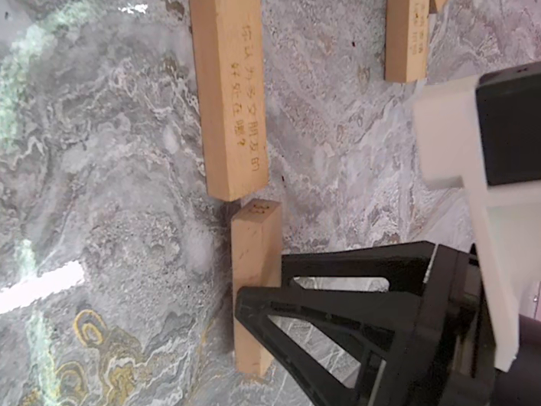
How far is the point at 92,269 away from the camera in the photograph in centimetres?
18.5

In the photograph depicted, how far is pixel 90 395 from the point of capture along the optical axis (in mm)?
194

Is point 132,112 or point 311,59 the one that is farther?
point 311,59

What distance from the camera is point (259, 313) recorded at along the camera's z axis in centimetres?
22.1

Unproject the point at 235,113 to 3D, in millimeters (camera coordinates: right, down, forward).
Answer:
(-14, -32, 205)

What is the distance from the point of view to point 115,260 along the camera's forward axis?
0.192m

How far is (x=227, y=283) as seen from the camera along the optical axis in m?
0.242

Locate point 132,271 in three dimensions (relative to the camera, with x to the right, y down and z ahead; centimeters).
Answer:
(-5.3, 2.5, 19.9)

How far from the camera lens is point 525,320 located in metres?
0.197

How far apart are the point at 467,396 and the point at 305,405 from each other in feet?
0.581

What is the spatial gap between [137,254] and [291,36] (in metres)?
0.119

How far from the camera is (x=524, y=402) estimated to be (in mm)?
178

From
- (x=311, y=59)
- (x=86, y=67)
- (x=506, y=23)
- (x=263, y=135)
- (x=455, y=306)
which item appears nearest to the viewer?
(x=86, y=67)

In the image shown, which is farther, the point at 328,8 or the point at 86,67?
the point at 328,8

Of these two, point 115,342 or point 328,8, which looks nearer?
point 115,342

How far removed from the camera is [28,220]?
164 mm

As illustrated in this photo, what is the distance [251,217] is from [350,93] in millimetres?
106

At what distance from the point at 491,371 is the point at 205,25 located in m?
0.150

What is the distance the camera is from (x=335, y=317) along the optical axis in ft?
0.650

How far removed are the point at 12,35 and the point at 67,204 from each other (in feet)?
0.169

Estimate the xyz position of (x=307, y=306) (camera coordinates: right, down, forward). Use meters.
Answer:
(0.015, 0.039, 0.205)

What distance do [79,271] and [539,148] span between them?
0.156 meters

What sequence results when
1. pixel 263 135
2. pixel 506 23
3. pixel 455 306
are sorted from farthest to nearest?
pixel 506 23, pixel 263 135, pixel 455 306
